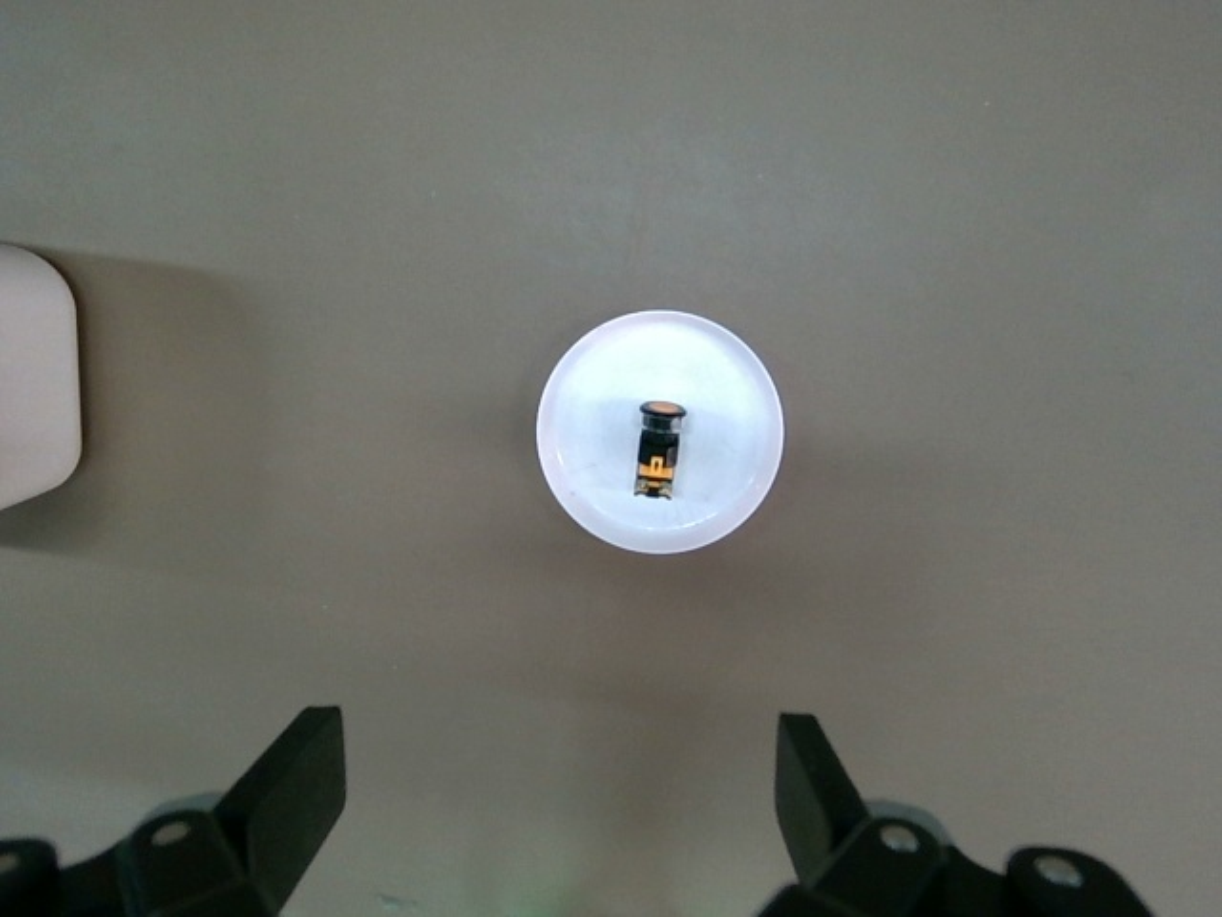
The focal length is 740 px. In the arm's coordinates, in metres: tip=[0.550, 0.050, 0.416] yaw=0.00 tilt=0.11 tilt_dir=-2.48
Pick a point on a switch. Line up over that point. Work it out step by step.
Switch: at (659, 446)
Where the gripper would land: (643, 446)
Offset right in the picture ≈ 0.013 m
Offset up in the picture ≈ 0.001 m
Picture right, in the arm's axes = (cos(yaw), sin(yaw)) = (cos(0.00), sin(0.00)) = (1.000, 0.000)
Picture up, in the arm's axes = (-sin(yaw), cos(yaw)) = (0.000, 1.000)
Move = offset right * picture right + offset up * picture up = 0.013 * (1.000, 0.000) + 0.001 * (0.000, 1.000) = (0.013, 0.001) m
Goal = tip + move = (0.550, 0.050) + (0.013, 0.001) = (0.563, 0.051) m
Distance to move = sqrt(0.013^2 + 0.001^2) = 0.013 m
Already lined up (within 0.02 m)? 0.013 < 0.02, so yes
